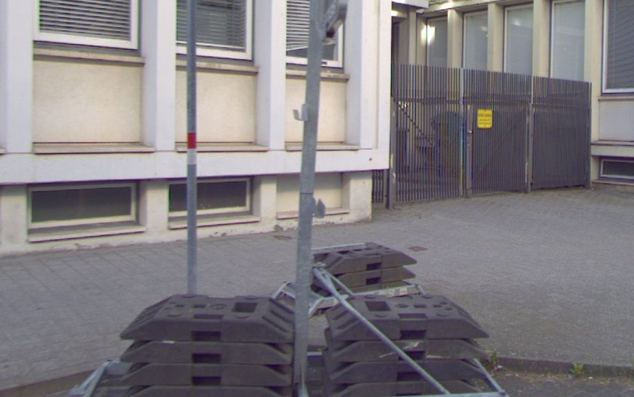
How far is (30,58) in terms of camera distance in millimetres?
6272

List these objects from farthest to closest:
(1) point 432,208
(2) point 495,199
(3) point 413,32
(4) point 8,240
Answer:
(3) point 413,32
(2) point 495,199
(1) point 432,208
(4) point 8,240

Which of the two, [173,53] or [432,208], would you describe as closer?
[173,53]

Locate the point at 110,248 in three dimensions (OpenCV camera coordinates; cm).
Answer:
(-191, 44, 665)

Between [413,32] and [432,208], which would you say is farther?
[413,32]

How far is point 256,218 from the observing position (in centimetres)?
768

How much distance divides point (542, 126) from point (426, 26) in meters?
6.04

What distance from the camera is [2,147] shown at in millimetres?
5975

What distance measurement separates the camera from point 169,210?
7.25m

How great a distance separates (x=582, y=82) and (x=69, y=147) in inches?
395

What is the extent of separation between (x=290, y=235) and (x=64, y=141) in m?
2.49

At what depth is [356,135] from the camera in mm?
8394

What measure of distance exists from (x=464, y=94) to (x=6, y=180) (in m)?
6.97

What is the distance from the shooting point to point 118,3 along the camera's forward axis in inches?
265

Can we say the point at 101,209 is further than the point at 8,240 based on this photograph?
Yes

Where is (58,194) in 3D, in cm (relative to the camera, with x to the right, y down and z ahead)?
(-237, -5, 659)

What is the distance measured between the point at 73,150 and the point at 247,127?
1.96 meters

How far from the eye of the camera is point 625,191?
495 inches

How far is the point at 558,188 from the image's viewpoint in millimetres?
12567

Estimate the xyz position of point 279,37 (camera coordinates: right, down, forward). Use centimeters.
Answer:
(-41, -173, 751)

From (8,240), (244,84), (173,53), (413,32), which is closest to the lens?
(8,240)

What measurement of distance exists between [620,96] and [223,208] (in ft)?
29.8

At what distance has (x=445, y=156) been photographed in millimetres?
10542
